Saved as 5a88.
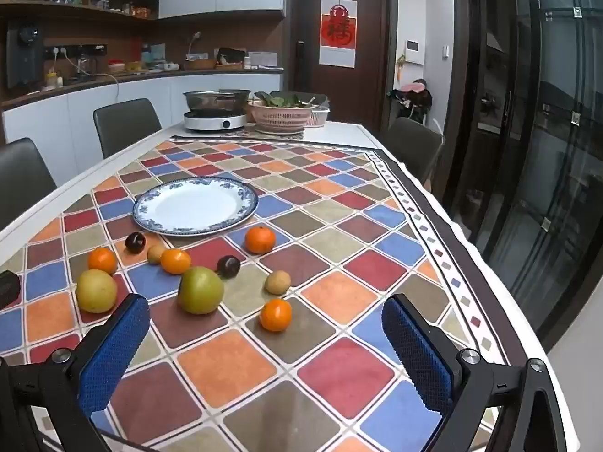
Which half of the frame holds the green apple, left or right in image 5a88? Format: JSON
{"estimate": "left"}
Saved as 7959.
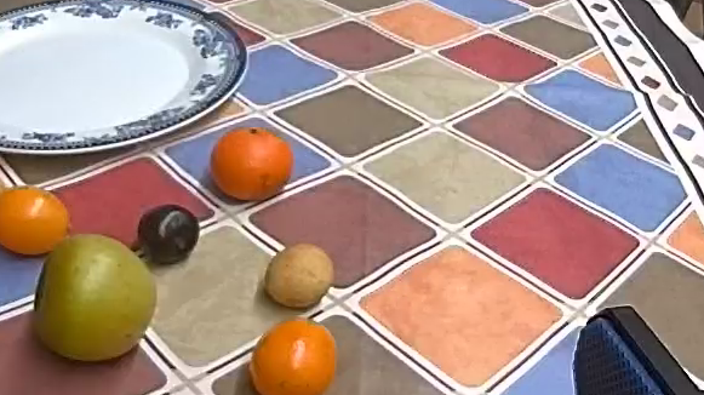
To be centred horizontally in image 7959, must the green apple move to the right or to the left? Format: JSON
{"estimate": "right"}
